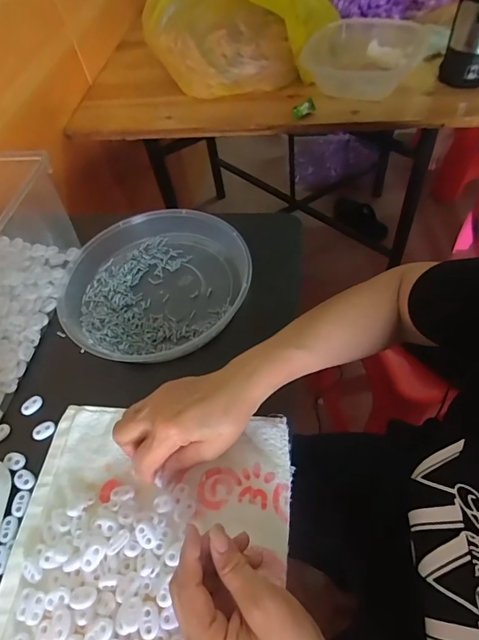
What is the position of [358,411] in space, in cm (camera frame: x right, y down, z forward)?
(33.5, 25.5, 113.7)

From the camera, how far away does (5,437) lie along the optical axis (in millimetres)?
436

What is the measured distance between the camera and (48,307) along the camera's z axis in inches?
20.73

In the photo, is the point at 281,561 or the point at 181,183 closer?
the point at 281,561

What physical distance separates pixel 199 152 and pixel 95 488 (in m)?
1.452

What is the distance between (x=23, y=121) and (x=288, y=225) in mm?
932

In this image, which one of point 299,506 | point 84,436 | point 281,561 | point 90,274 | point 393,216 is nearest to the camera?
point 281,561

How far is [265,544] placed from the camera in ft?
1.136

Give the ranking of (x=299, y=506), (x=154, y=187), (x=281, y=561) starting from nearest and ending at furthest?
(x=281, y=561) → (x=299, y=506) → (x=154, y=187)

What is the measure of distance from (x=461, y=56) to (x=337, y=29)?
0.245 metres

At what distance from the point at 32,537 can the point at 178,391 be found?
18.6 cm

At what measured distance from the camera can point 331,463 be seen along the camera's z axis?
65.2cm

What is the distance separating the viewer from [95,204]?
1.313 meters

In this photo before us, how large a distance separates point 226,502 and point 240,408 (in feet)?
0.302

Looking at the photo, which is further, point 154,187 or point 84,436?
point 154,187

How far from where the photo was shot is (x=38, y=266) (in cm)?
56.4

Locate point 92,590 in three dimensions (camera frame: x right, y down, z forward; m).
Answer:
(-0.119, 0.220, 0.332)

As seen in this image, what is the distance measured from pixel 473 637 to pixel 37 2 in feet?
3.591

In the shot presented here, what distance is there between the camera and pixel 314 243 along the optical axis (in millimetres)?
1585

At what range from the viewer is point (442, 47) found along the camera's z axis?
33.82 inches

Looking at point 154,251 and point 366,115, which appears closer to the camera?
point 154,251

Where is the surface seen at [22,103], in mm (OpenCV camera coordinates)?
(-461, -458, 866)

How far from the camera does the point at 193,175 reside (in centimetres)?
171.1
